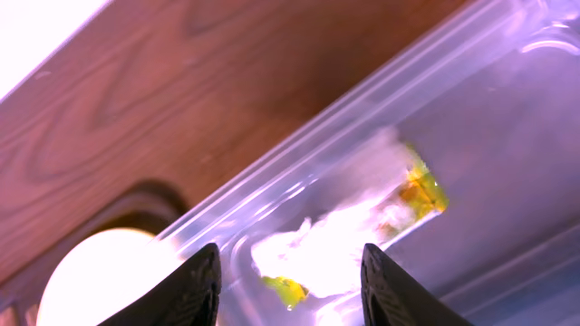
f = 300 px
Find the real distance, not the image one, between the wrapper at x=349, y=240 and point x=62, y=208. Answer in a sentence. The wrapper at x=349, y=240 and point x=62, y=208 sit about 29.8 centimeters from each other.
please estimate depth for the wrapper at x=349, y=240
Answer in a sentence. The z-distance from the camera to the wrapper at x=349, y=240 is 20.9 centimeters.
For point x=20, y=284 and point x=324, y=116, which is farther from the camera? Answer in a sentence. In terms of distance to the camera, between point x=20, y=284 and point x=324, y=116 the larger belongs to point x=20, y=284.
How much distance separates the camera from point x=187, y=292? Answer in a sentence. The distance between the camera and point x=187, y=292 comes out to 7.5 centimeters.
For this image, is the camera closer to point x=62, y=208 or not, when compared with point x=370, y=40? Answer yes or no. no
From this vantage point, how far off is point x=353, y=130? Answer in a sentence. Along the camera's viewing axis, point x=353, y=130 is 22.3 centimeters out.
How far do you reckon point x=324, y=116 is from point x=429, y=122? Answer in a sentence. The distance separating point x=324, y=116 and point x=429, y=122 is roughly 7.6 centimeters.
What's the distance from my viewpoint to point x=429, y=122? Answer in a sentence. The z-distance from the camera to point x=429, y=122 is 20.8 centimeters.
